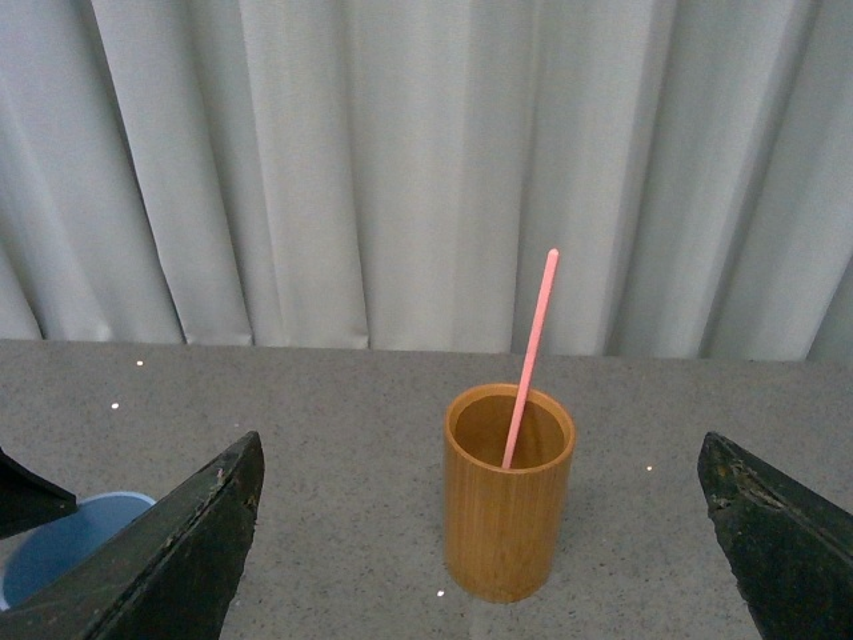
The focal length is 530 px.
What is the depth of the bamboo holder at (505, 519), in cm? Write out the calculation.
Real span ≈ 7.4 cm
Opposite edges: (445, 493), (564, 493)
Span in pixels = 564 − 445 = 119 px
Distance from the camera = focal length × real span / span in pixels = 530 × 7.4 / 119 = 33.0 cm
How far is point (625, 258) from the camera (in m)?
0.61
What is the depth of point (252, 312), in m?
0.64
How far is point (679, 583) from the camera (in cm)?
37.8
